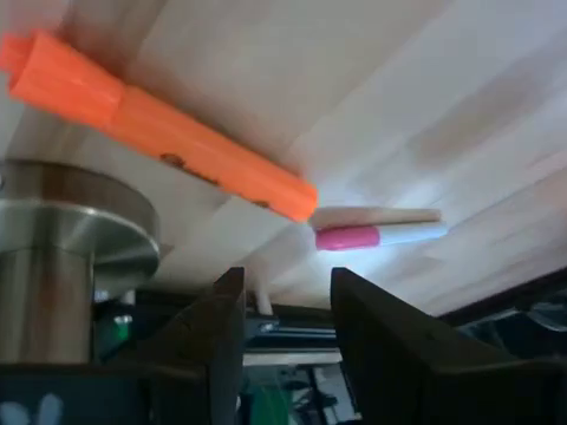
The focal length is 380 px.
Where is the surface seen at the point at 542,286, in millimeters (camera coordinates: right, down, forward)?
(278, 79, 433)

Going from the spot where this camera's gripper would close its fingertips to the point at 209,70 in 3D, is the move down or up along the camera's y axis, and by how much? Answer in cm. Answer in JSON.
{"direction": "up", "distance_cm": 6.2}

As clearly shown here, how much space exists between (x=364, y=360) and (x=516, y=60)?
125 mm

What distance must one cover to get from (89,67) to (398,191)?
15.7 cm

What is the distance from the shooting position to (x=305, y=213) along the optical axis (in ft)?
0.55

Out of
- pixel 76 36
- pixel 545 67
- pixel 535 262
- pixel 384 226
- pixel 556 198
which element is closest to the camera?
pixel 76 36

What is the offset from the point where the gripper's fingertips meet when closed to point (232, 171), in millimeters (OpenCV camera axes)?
(-20, -34, 27)

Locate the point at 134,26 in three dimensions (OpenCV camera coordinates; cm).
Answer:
(-4.0, -4.9, 9.8)

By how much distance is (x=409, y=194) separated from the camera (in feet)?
0.69

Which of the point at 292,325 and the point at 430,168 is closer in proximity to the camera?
the point at 430,168

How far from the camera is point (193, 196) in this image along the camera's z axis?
167 mm

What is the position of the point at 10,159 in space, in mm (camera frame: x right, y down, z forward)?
(-94, -18, 124)

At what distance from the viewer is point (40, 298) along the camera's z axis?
135 millimetres

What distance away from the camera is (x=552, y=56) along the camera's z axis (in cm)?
14.6

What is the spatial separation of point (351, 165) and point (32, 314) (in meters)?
0.14

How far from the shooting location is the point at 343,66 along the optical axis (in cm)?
12.7

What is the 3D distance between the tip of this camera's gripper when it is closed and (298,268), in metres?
0.15

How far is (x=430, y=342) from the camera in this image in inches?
2.58

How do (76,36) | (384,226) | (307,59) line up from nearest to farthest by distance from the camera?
(76,36), (307,59), (384,226)

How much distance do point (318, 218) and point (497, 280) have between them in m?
0.28

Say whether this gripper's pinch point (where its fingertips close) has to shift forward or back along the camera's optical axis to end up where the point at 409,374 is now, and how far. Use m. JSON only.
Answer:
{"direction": "back", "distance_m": 0.044}

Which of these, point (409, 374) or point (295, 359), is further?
point (295, 359)

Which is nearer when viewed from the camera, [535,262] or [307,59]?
[307,59]

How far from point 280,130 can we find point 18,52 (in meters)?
0.09

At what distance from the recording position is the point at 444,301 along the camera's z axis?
0.43 meters

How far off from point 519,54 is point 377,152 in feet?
0.20

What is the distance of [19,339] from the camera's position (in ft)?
0.41
